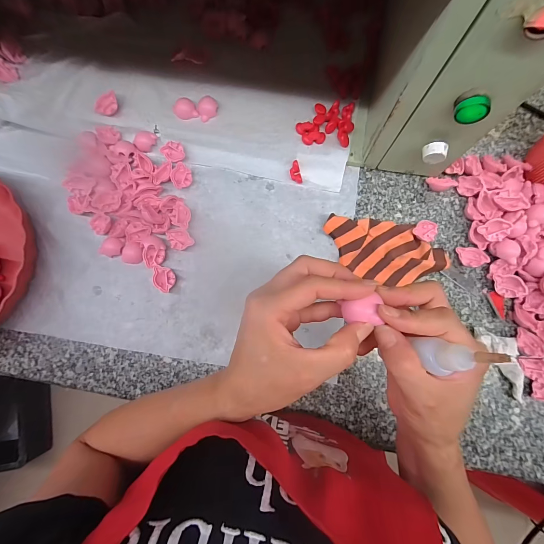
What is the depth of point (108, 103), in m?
0.391
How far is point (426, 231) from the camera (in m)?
0.378
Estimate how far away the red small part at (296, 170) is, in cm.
39.9
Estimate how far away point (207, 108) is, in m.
0.391
